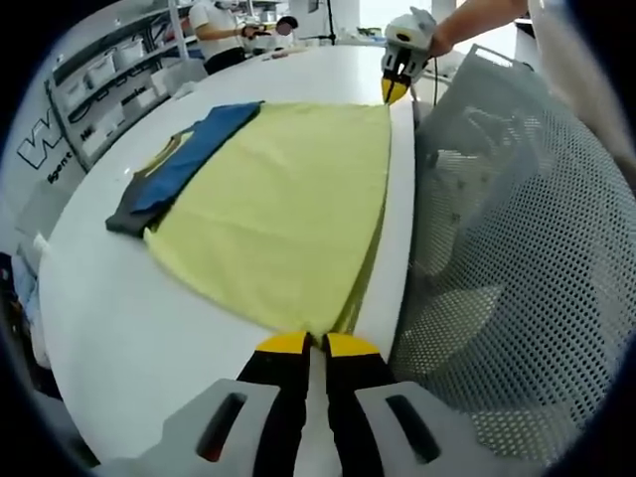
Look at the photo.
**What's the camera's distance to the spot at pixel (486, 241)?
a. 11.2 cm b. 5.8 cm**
a. 11.2 cm

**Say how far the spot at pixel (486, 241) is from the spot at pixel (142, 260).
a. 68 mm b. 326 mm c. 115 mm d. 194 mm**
b. 326 mm

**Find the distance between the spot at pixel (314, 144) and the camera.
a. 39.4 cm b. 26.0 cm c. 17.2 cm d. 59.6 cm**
b. 26.0 cm

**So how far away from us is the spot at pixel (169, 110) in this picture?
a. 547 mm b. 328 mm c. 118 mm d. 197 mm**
a. 547 mm

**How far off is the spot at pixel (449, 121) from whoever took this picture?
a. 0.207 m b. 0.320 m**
a. 0.207 m

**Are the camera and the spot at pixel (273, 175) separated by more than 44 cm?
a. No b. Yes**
a. No

